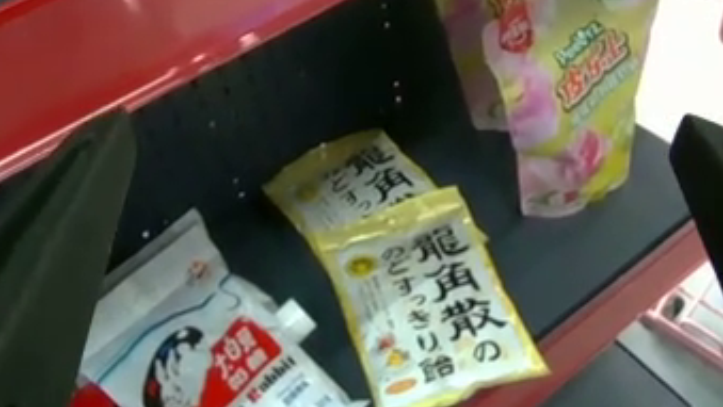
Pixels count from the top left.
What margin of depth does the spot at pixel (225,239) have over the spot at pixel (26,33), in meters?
About 0.473 m
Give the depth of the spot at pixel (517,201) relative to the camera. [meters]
About 0.642 m
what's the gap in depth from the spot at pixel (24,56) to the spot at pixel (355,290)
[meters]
About 0.391 m
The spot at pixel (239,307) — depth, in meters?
About 0.554 m
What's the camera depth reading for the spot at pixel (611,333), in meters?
About 0.585 m
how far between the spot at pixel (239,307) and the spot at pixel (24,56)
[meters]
About 0.387 m
